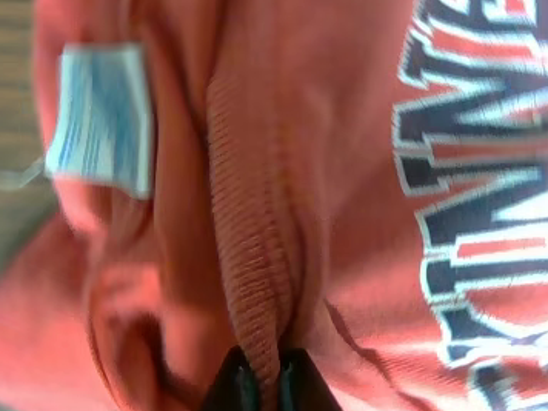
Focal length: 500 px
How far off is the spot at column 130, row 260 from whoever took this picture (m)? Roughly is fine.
about 0.15 meters
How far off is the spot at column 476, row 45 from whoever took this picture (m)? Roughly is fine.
about 0.17 meters
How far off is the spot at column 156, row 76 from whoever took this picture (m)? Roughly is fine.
about 0.15 meters
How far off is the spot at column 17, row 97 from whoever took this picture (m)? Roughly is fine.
about 0.17 meters
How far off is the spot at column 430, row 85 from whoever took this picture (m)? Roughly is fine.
about 0.17 meters
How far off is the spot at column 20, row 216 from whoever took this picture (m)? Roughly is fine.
about 0.18 meters
